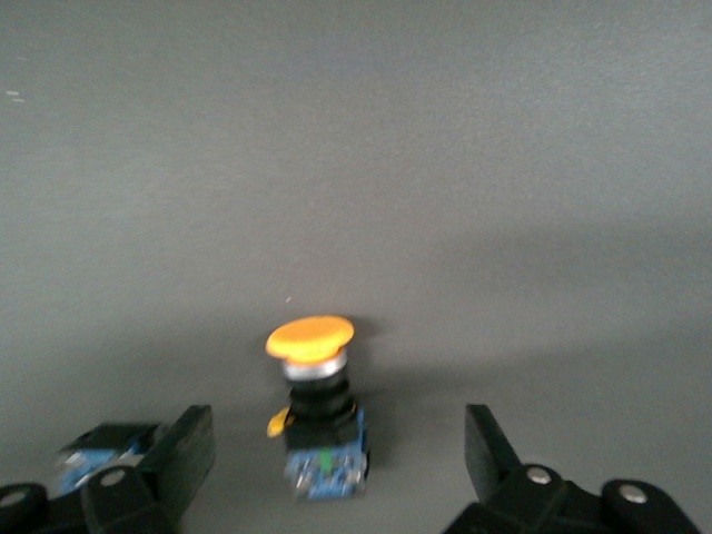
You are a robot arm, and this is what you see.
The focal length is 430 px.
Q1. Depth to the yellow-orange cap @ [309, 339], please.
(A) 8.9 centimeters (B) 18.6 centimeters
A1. B

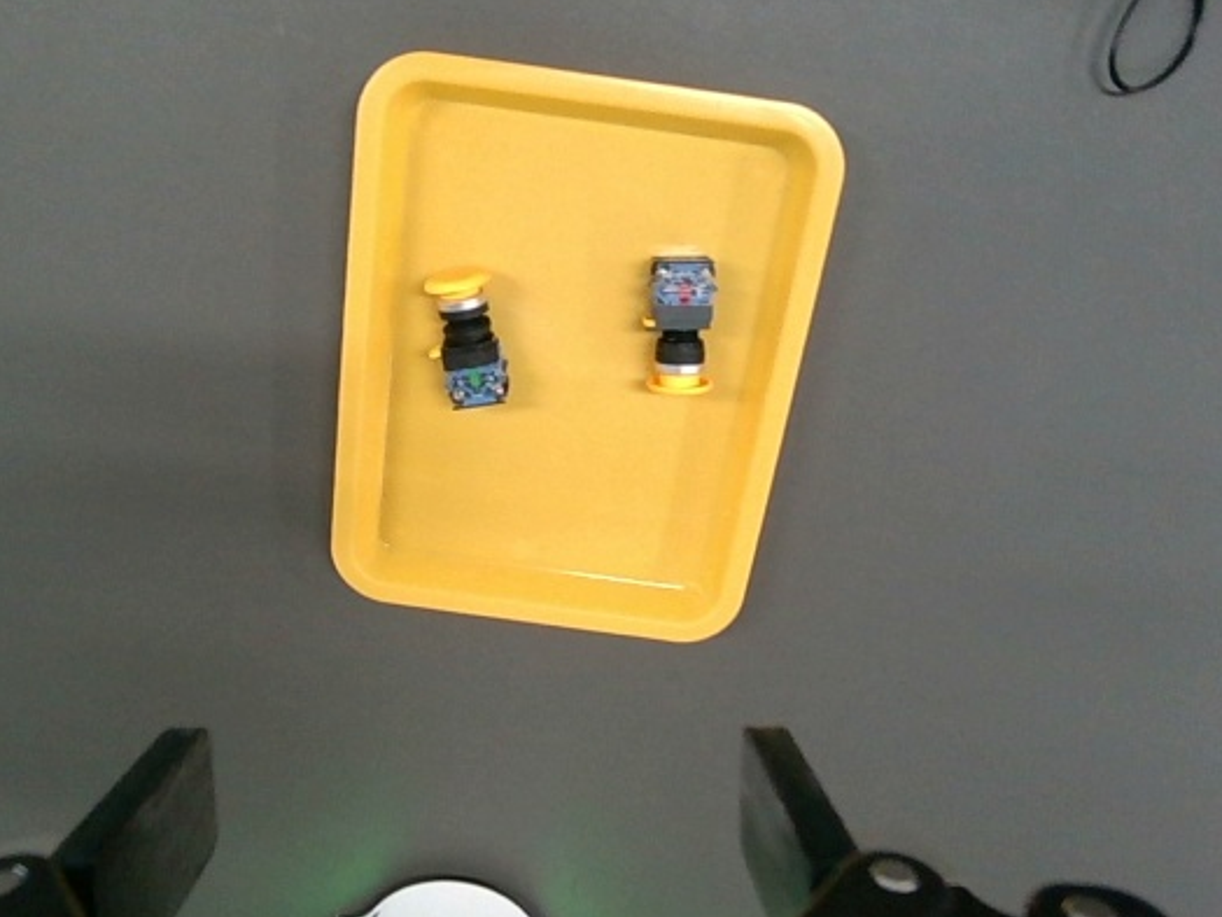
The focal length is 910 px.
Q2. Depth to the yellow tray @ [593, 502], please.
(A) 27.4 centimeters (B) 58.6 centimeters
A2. B

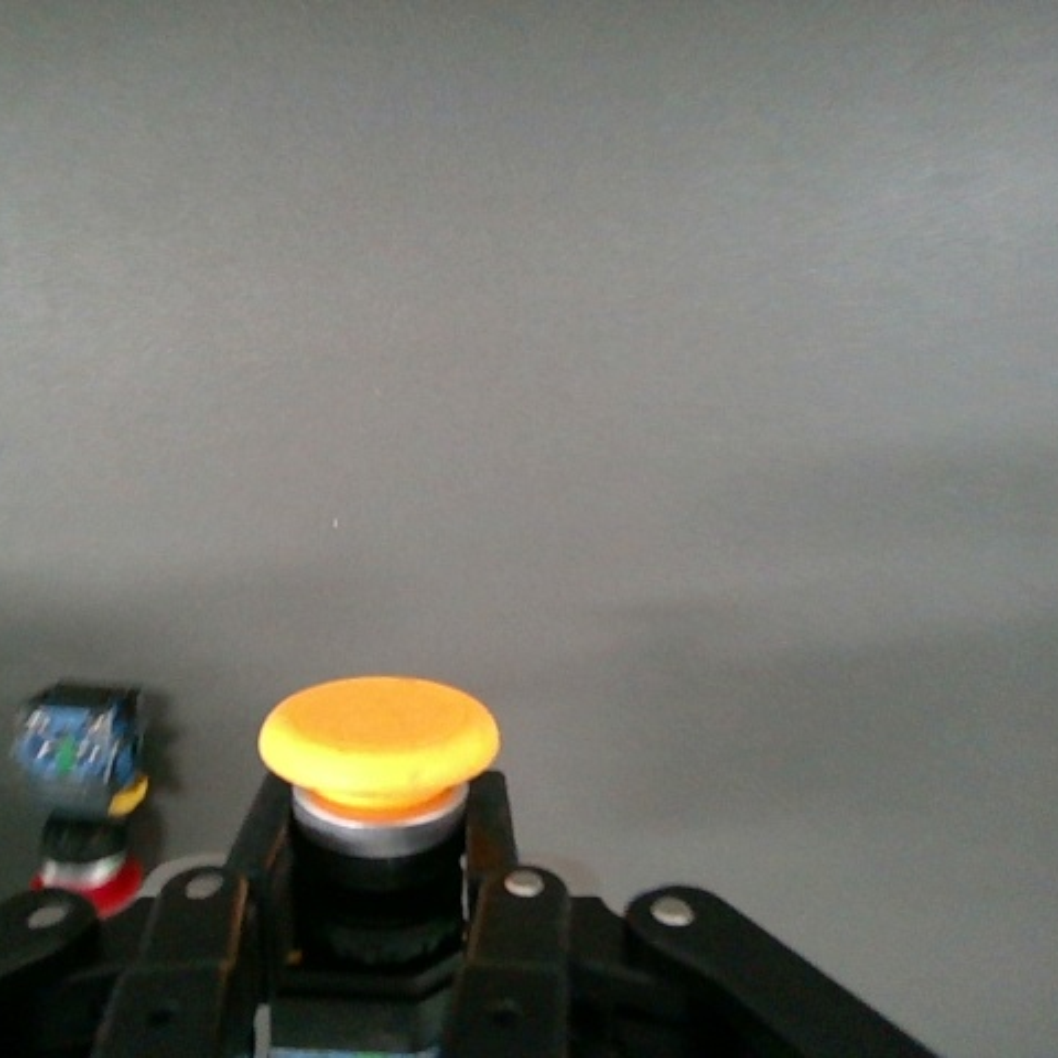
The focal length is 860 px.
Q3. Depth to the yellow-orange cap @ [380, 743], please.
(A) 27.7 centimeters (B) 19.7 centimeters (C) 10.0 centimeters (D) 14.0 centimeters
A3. D

